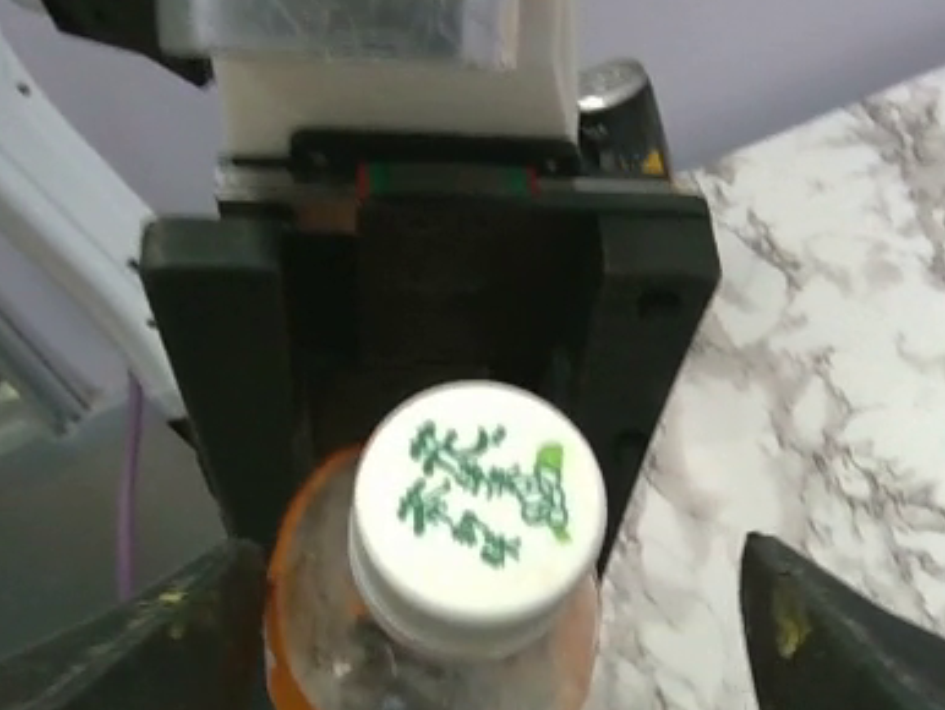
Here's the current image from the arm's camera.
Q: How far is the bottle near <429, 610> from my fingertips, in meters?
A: Looks like 0.045 m.
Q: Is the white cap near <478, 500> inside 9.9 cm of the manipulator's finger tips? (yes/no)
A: yes
